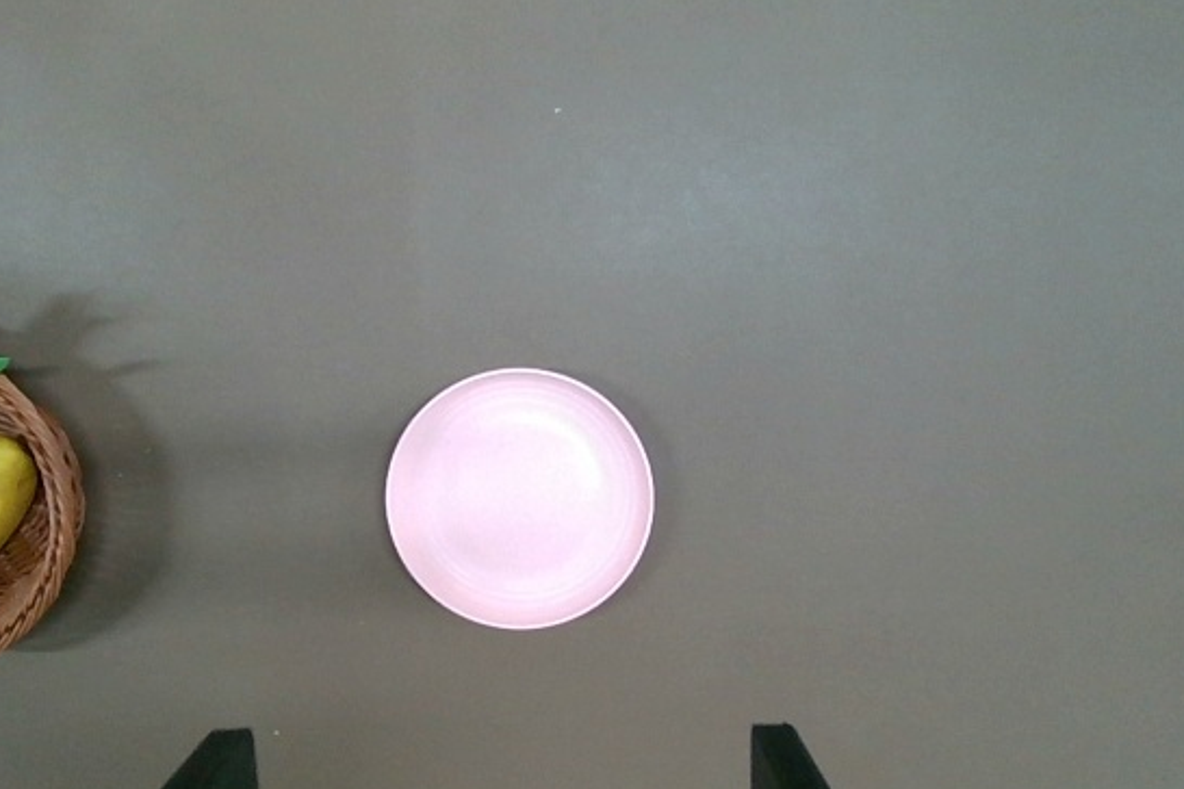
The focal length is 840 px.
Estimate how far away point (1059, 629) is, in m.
0.662
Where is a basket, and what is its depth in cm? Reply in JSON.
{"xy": [14, 590], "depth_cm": 62.0}
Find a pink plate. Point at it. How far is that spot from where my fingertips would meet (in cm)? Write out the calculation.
Where the fingertips would meet: pixel (504, 742), depth ≈ 16.4 cm
Pink plate: pixel (519, 482), depth ≈ 63.1 cm
Ahead = object depth − fingertip depth = 63.1 − 16.4 = 46.7 cm
Right of the fingertips ≈ -2.0 cm
Down from the fingertips ≈ -2.6 cm
Total distance = √(ahead² + right² + down²) = √(46.7² + (-2.0)² + (-2.6)²) = 46.8 cm
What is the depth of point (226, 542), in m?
0.646
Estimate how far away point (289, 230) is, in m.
0.610
